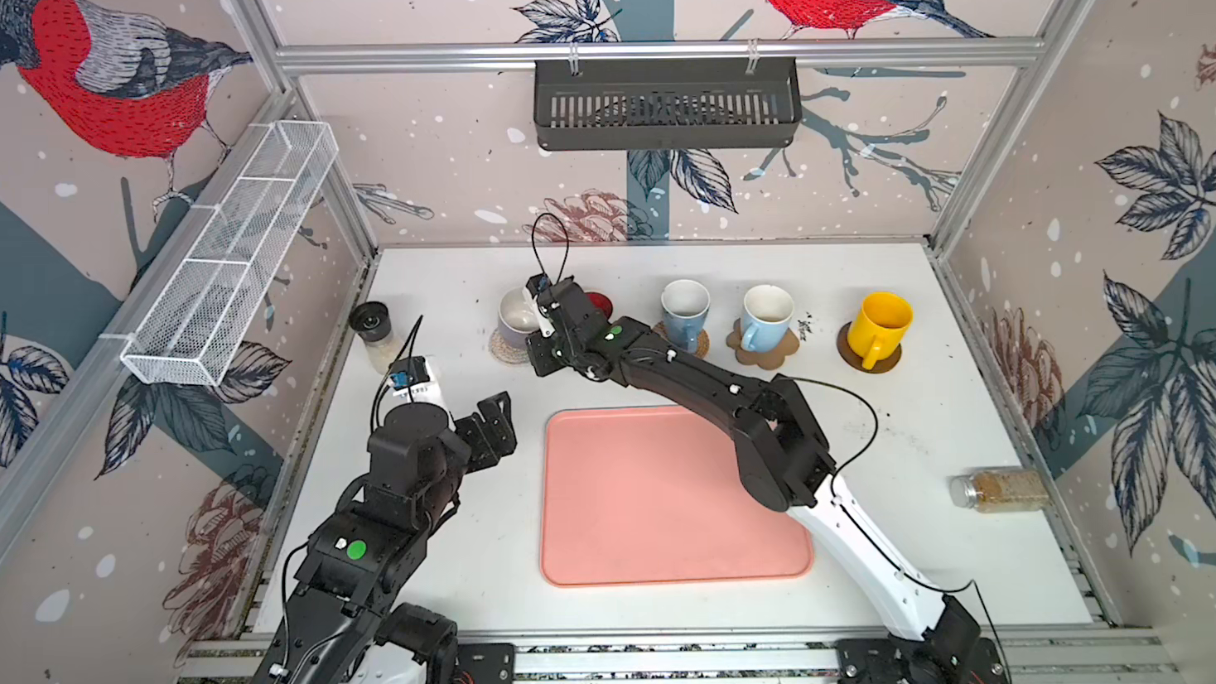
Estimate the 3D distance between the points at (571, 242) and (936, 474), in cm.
78.3
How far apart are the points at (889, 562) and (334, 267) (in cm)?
106.3
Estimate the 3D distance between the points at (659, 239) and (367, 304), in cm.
58.9
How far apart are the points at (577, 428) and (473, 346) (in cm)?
25.8
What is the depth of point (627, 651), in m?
0.779
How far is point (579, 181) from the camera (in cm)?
117.3
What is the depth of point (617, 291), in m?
1.170
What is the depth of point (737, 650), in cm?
77.8
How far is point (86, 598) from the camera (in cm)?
62.9
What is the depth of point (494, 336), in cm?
109.0
